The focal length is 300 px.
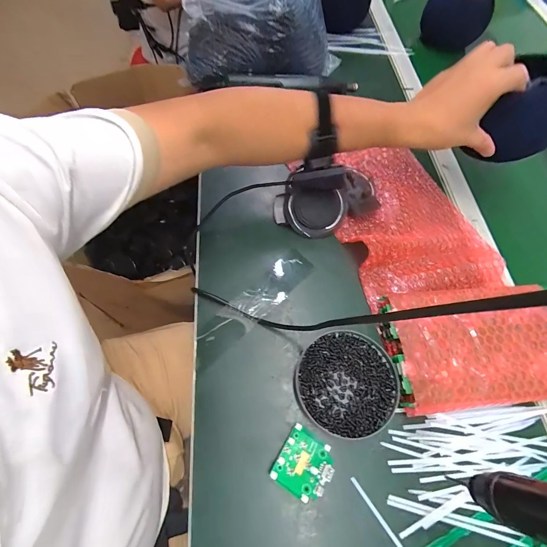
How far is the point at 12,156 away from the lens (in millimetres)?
206

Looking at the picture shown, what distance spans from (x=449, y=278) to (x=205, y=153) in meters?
0.35

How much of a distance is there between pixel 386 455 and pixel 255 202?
13.84 inches

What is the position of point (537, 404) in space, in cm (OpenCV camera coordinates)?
(30.5, 15.1, 34.5)

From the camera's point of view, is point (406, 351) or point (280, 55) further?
point (280, 55)

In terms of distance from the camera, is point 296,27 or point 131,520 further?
point 296,27

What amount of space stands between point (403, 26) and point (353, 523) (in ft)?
2.84

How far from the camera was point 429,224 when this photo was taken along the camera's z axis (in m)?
0.44

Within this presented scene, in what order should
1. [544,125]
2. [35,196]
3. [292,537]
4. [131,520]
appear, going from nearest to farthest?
[35,196] → [292,537] → [131,520] → [544,125]

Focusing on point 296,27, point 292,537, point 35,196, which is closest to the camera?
point 35,196

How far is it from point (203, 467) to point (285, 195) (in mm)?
347

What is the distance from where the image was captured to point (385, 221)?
443mm

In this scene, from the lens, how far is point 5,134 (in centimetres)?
21.0

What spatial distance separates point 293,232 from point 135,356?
381 millimetres

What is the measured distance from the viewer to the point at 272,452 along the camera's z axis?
1.046ft

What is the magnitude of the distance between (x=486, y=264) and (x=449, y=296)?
0.302 feet

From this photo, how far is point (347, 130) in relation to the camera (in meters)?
0.33

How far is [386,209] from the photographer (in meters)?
0.45

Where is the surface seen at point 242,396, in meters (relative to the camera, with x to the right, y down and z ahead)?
(-0.035, 0.141, 0.343)

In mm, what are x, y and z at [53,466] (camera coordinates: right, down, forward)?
(-168, 147, 227)

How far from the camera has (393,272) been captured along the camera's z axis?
40.7 cm

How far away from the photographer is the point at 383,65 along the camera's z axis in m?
0.63
